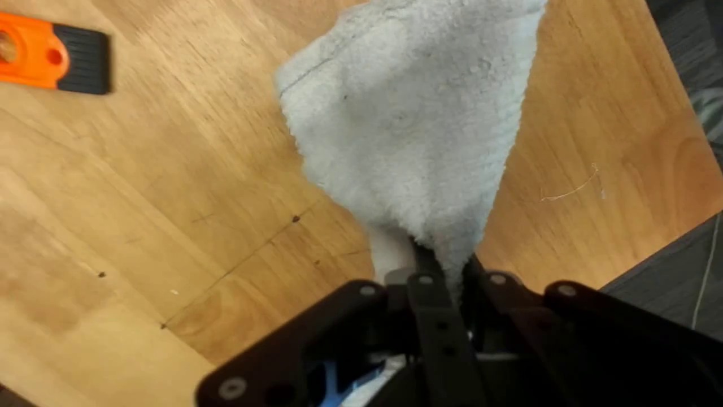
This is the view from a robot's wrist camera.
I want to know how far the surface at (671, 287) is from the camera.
160.1 centimeters
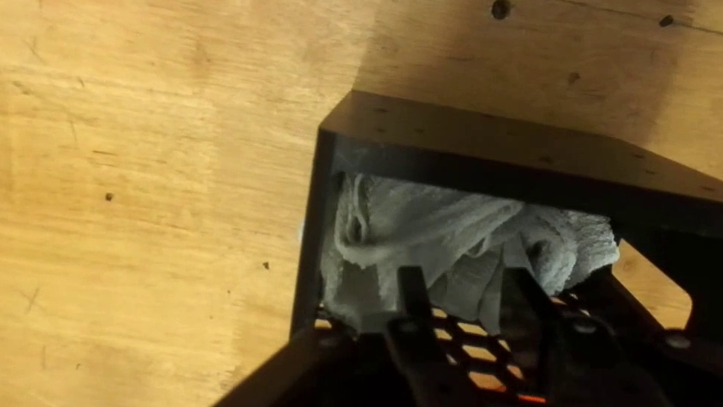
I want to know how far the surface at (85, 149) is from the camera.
29.4 centimeters
